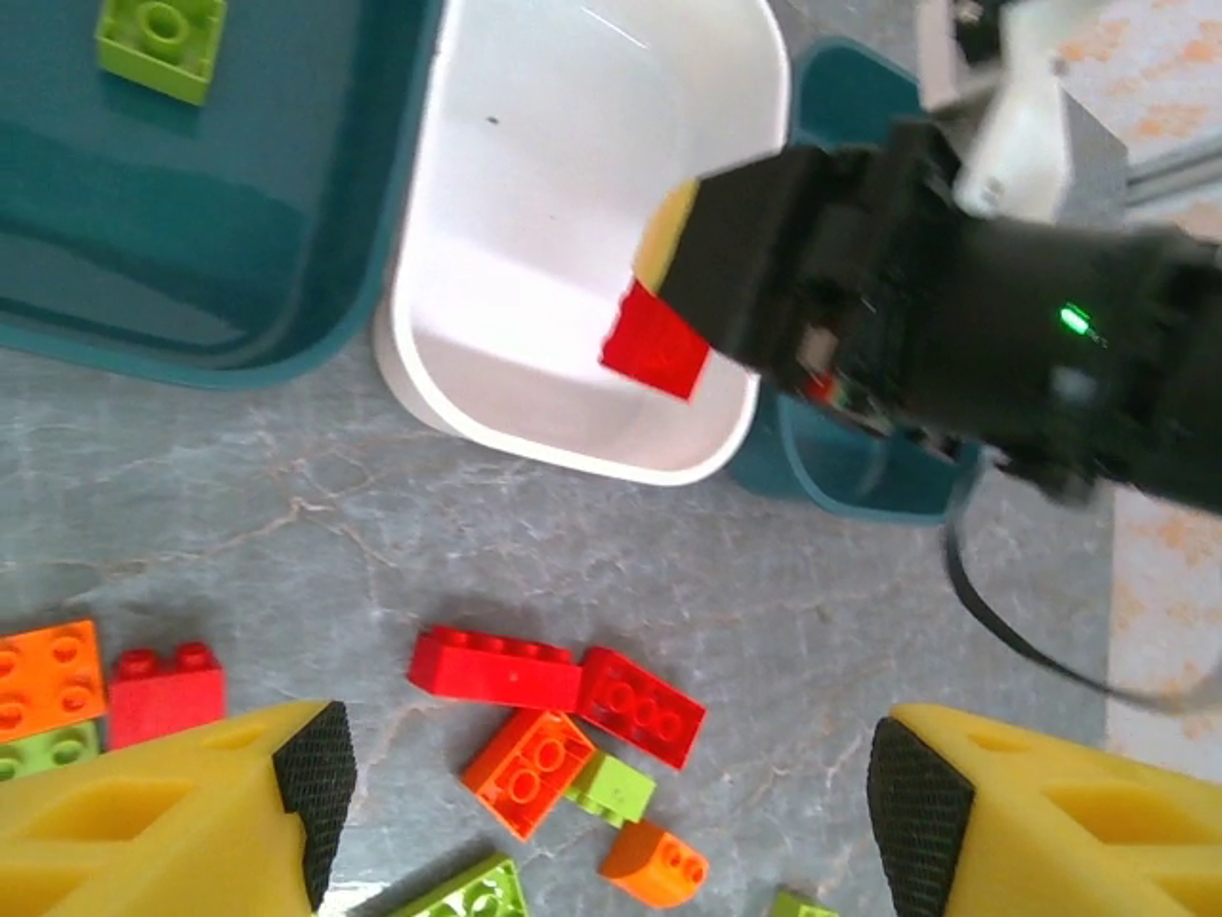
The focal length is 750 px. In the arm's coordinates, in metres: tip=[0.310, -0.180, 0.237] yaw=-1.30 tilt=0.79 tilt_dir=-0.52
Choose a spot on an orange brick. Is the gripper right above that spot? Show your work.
Orange brick: at (48, 667)
Where the gripper would land: (265, 594)
Offset right in the image ≈ -0.065 m
Offset up in the image ≈ -0.017 m
Image right, in the arm's axes = (cos(yaw), sin(yaw)) = (cos(-1.30), sin(-1.30)) = (0.267, -0.964)
Image up, in the arm's axes = (-sin(yaw), cos(yaw)) = (0.964, 0.267)
Move = offset right * image right + offset up * image up = -0.065 * (0.267, -0.964) + (-0.017) * (0.964, 0.267) = (-0.034, 0.058) m
Goal = tip + move = (0.310, -0.180) + (-0.034, 0.058) = (0.276, -0.122) m
Length of the move = sqrt((-0.034)^2 + 0.058^2) = 0.067 m
Lined up (within 0.02 m)? 0.067 >= 0.02, so no
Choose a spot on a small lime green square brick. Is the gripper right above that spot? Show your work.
Small lime green square brick: at (155, 42)
Where the gripper would land: (265, 594)
Offset right in the image ≈ -0.043 m
Offset up in the image ≈ 0.186 m
Image right, in the arm's axes = (cos(yaw), sin(yaw)) = (cos(-1.30), sin(-1.30)) = (0.267, -0.964)
Image up, in the arm's axes = (-sin(yaw), cos(yaw)) = (0.964, 0.267)
Move = offset right * image right + offset up * image up = -0.043 * (0.267, -0.964) + 0.186 * (0.964, 0.267) = (0.168, 0.091) m
Goal = tip + move = (0.310, -0.180) + (0.168, 0.091) = (0.478, -0.089) m
Length of the move = sqrt(0.168^2 + 0.091^2) = 0.191 m
Lined up (within 0.02 m)? 0.191 >= 0.02, so no
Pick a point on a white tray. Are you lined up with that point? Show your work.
White tray: at (575, 109)
Where the gripper would land: (265, 594)
Offset right in the image ≈ 0.133 m
Offset up in the image ≈ 0.225 m
Image right, in the arm's axes = (cos(yaw), sin(yaw)) = (cos(-1.30), sin(-1.30)) = (0.267, -0.964)
Image up, in the arm's axes = (-sin(yaw), cos(yaw)) = (0.964, 0.267)
Move = offset right * image right + offset up * image up = 0.133 * (0.267, -0.964) + 0.225 * (0.964, 0.267) = (0.252, -0.068) m
Goal = tip + move = (0.310, -0.180) + (0.252, -0.068) = (0.562, -0.248) m
Length of the move = sqrt(0.252^2 + (-0.068)^2) = 0.261 m
Lined up (within 0.02 m)? 0.261 >= 0.02, so no
